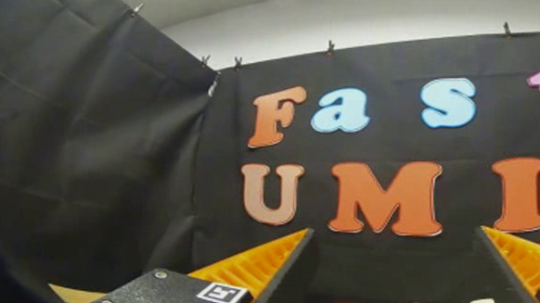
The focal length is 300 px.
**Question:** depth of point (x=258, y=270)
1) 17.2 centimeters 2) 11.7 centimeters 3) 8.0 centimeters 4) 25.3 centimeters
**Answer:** 2

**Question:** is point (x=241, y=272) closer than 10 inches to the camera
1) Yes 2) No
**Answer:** 1

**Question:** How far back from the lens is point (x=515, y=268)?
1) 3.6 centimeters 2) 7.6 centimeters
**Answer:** 2

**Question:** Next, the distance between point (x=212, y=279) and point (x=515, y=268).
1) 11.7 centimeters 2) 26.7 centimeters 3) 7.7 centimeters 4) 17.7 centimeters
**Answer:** 1

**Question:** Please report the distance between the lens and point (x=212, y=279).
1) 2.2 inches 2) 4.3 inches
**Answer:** 2

